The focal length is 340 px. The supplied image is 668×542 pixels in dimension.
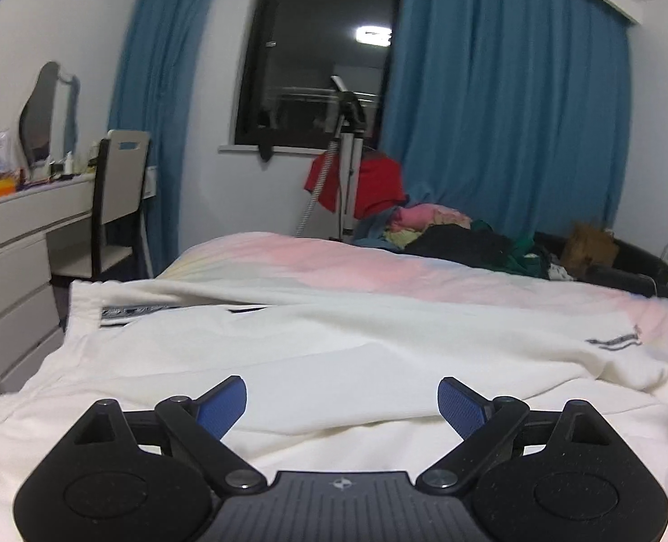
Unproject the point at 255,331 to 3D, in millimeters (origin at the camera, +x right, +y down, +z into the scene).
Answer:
(-85, 65, 355)

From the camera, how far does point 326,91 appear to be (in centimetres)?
187.9

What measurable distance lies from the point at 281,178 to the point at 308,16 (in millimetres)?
1143

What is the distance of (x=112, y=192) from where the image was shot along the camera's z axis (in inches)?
46.23

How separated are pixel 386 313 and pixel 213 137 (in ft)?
6.310

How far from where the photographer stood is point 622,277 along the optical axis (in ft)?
3.493

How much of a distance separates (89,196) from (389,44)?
6.008 feet

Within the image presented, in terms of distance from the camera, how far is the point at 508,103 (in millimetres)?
1614

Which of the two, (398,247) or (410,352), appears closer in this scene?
(410,352)

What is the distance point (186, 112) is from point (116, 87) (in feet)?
2.042

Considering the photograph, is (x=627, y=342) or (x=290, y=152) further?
(x=290, y=152)

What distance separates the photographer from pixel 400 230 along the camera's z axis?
159.8 centimetres

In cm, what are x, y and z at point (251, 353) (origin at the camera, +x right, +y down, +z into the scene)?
(-8.1, 8.0, 31.4)

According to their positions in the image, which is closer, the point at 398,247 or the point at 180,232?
the point at 398,247

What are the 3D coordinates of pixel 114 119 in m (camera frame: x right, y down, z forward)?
(-1.471, -1.054, 1.742)

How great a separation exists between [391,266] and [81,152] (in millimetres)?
2032

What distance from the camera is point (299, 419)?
0.243 meters

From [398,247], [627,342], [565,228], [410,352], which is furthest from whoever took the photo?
[565,228]

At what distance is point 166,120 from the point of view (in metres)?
1.769

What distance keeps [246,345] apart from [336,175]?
1210 mm

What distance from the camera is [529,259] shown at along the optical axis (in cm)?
130.3

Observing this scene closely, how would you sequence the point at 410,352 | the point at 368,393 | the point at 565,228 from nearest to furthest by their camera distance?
the point at 368,393 < the point at 410,352 < the point at 565,228

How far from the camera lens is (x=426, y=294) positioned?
0.583m
